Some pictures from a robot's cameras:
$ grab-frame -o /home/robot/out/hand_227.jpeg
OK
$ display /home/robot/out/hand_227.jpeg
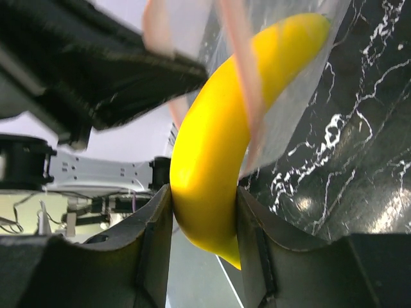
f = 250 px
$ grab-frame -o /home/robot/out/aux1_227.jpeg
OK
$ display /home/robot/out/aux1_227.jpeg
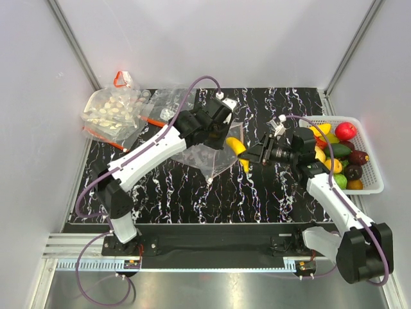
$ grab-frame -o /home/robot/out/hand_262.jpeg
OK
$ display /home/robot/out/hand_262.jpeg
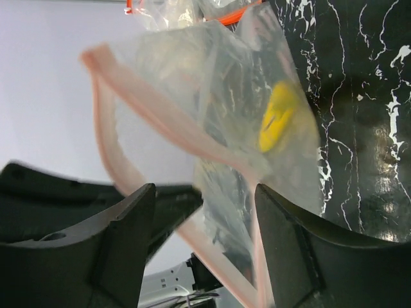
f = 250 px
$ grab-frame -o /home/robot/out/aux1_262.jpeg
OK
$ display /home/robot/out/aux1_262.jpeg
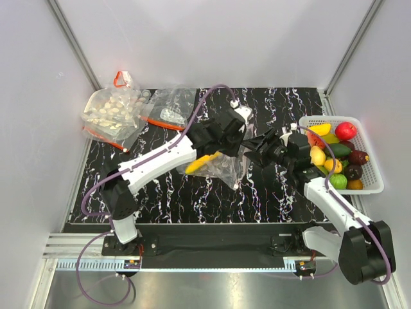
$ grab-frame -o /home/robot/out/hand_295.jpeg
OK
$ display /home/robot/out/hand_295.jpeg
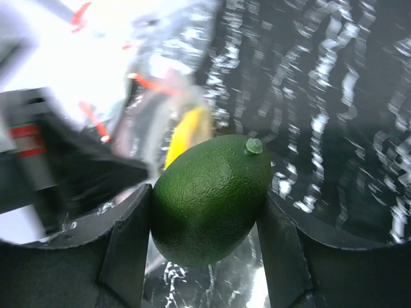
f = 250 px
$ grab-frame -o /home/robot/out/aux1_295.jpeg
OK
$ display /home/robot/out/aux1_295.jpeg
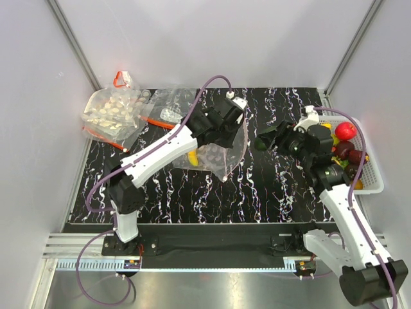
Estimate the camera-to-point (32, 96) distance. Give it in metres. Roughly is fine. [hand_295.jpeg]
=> approximately 0.18 m
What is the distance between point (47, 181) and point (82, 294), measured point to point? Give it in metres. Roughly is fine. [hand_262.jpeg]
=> approximately 0.12 m
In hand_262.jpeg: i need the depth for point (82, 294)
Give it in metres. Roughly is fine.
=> approximately 0.06 m
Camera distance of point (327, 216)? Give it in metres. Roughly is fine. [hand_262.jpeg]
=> approximately 0.34 m
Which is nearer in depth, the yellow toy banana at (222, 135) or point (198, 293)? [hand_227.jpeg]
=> the yellow toy banana at (222, 135)
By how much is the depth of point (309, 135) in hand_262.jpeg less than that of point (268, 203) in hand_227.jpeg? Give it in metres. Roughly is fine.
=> 0.09 m
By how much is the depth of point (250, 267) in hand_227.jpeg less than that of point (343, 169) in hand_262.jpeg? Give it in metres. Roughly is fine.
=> 0.21 m
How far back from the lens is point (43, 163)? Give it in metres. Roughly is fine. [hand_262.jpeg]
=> approximately 0.73 m
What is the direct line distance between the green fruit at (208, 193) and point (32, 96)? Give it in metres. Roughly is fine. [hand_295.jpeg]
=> approximately 0.15 m
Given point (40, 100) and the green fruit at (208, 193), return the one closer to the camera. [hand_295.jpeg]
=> the green fruit at (208, 193)
